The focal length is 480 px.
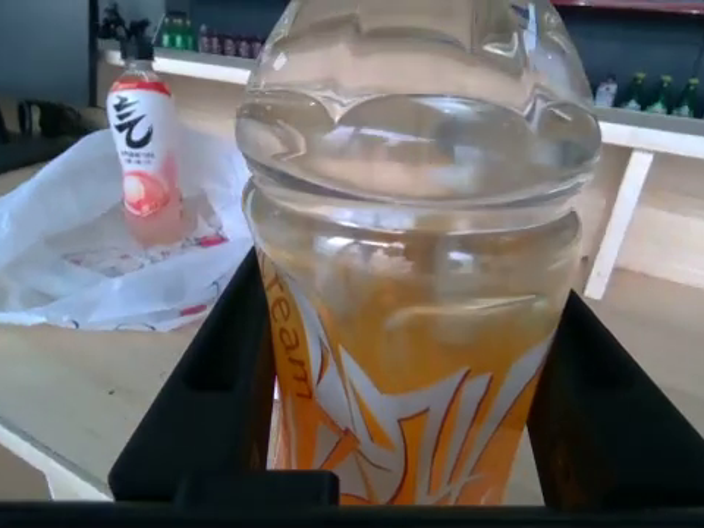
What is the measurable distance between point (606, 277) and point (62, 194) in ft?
1.917

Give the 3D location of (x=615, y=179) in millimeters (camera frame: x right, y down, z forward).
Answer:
(288, -92, 521)

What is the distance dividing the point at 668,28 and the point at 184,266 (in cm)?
185.9

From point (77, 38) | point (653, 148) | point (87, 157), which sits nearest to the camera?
point (653, 148)

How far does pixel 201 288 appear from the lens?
1.426ft

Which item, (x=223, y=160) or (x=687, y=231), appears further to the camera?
(x=223, y=160)

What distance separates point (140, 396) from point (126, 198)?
10.83 inches

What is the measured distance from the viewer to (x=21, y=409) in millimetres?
343

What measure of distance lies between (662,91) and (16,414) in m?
1.977

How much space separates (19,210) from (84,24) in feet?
1.248

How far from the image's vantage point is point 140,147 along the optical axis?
0.515m

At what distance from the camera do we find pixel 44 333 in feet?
1.358

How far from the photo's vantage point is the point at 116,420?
1.097ft

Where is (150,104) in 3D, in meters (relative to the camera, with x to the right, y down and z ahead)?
(-0.206, -0.164, 0.500)

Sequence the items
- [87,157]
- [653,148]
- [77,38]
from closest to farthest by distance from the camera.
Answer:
[653,148], [87,157], [77,38]

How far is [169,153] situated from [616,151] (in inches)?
18.92

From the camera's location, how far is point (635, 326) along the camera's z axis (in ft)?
1.510

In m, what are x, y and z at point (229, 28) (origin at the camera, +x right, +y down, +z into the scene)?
(-0.533, -1.037, 2.129)

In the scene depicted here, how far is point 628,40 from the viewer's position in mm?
1663

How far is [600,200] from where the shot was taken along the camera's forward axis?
553mm

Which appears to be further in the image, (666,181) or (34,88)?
(34,88)

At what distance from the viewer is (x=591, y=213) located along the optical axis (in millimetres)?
555

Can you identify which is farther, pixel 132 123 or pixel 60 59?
pixel 60 59
